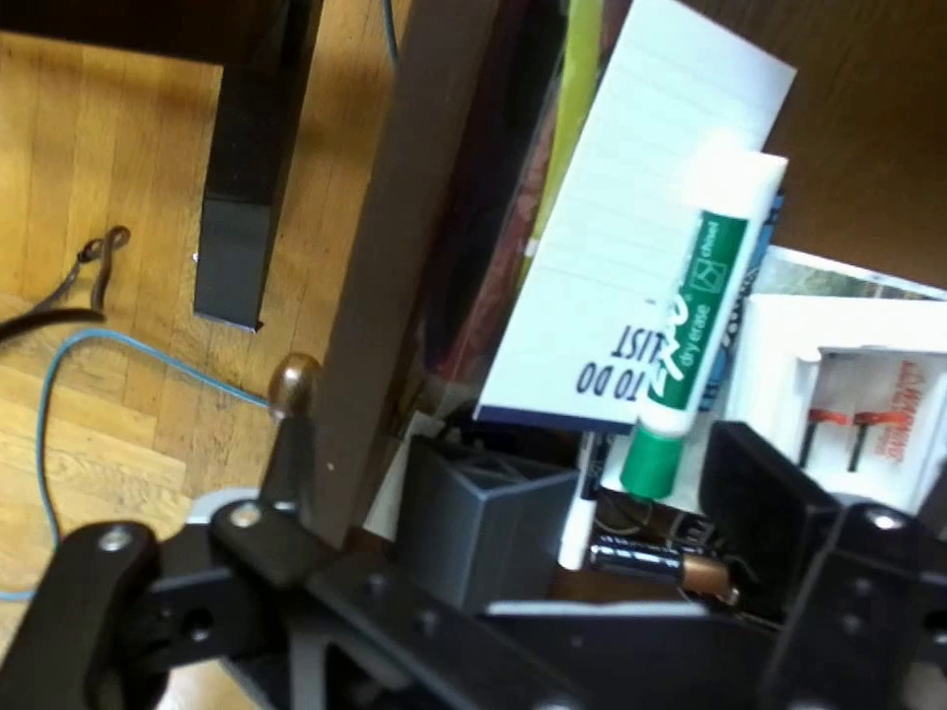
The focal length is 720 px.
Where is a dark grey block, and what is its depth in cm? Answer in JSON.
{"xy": [493, 513], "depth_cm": 24.3}
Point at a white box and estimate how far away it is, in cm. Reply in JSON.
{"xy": [848, 394], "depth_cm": 21.6}
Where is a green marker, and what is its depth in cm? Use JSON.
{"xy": [693, 321], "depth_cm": 22.5}
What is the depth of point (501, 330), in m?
0.21
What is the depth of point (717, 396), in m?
0.24
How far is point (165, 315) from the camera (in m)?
0.90
